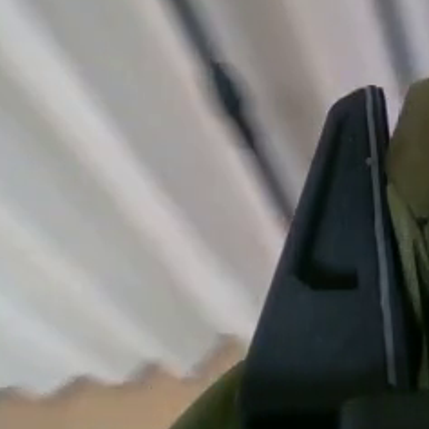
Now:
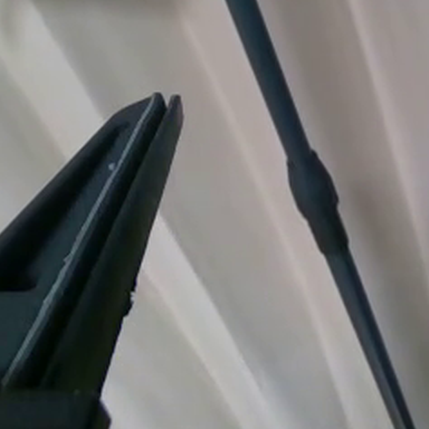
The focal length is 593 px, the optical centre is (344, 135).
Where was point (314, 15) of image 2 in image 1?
out of view
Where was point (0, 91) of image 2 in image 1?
out of view
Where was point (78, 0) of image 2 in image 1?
out of view
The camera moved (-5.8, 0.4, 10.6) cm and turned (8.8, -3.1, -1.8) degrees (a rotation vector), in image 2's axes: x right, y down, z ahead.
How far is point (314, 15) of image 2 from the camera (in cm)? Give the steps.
In image 1: out of view, so can't triangulate
Estimated depth ≈ 58.2 cm
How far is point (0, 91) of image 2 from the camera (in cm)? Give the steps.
In image 1: out of view, so can't triangulate
Estimated depth ≈ 62.6 cm
